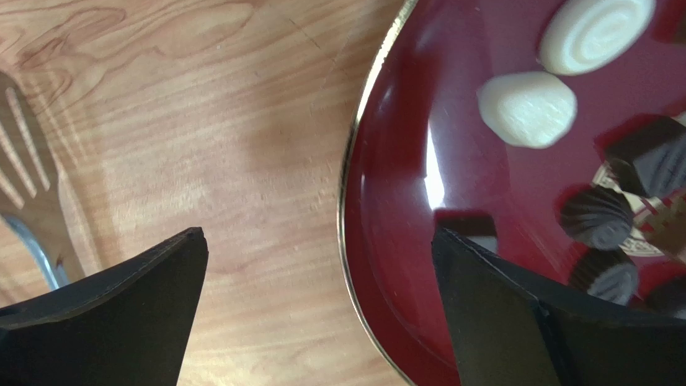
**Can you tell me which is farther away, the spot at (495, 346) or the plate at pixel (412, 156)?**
plate at pixel (412, 156)

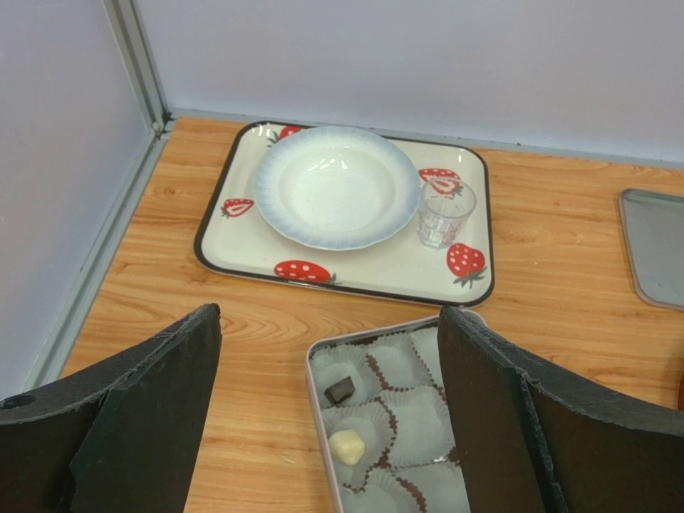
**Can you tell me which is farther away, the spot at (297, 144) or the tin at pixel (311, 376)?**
spot at (297, 144)

